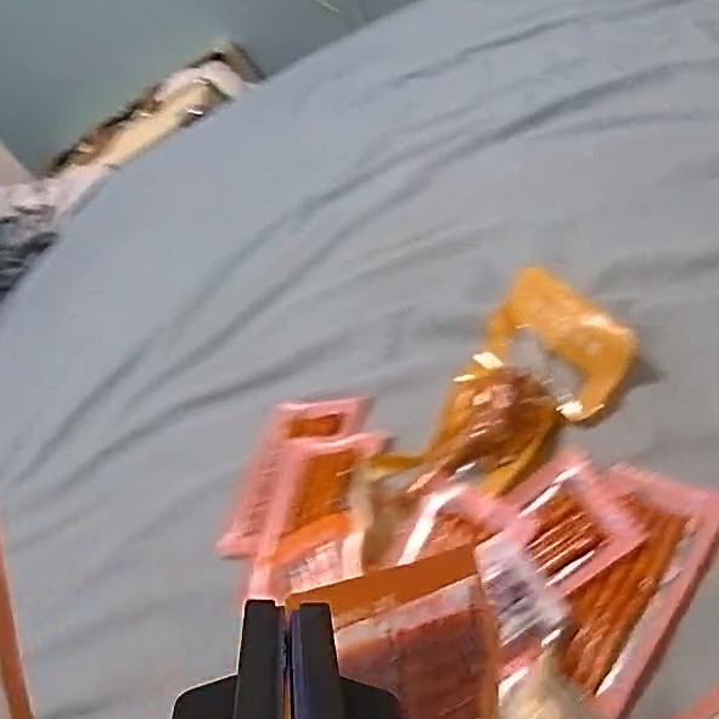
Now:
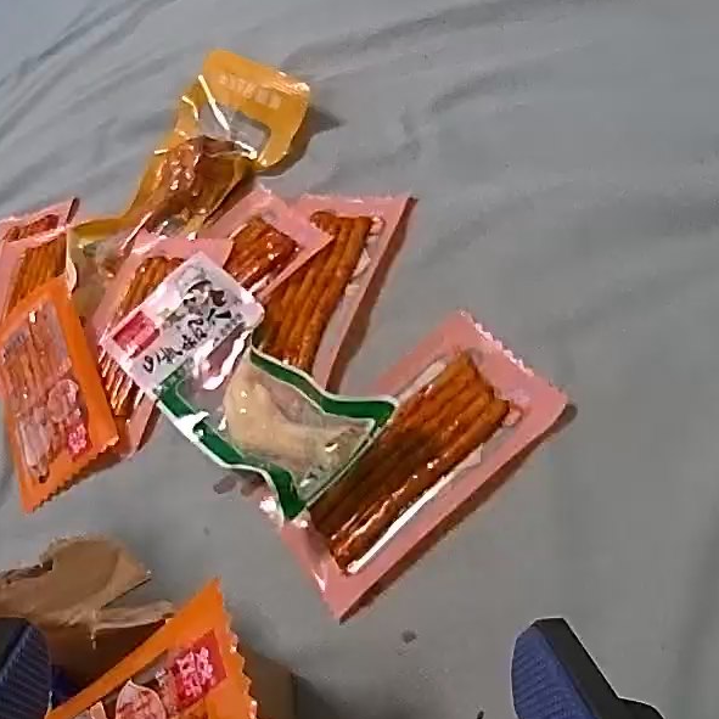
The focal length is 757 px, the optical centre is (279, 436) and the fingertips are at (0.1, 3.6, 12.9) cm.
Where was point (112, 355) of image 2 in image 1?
[400, 622]
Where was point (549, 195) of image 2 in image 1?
out of view
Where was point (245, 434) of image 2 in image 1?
out of view
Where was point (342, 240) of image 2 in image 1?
[653, 542]
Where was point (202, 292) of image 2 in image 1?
[504, 580]
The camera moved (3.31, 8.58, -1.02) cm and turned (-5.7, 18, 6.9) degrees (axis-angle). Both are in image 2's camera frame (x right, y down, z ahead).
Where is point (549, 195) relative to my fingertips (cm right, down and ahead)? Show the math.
In image 1: out of view, so can't triangulate
Estimated depth ≈ 28.9 cm
Right of the camera ≈ 11.2 cm
Down from the camera ≈ -10.0 cm
Offset = (right, down, depth) - fingertips = (11.2, -10.0, 28.9) - (0.1, 3.6, 12.9) = (11.1, -13.6, 16.0) cm
Is that point where the fingertips would close? no
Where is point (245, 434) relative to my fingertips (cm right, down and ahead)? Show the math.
In image 1: out of view, so can't triangulate
Estimated depth ≈ 29.5 cm
Right of the camera = (x - centre x) × depth / focal length = (245 - 279) × 29.5 / 757 = -1.3 cm
Down from the camera = (y - centre y) × depth / focal length = (434 - 436) × 29.5 / 757 = -0.1 cm
Offset = (right, down, depth) - fingertips = (-1.3, -0.1, 29.5) - (0.1, 3.6, 12.9) = (-1.4, -3.7, 16.6) cm
Is that point where the fingertips would close? no
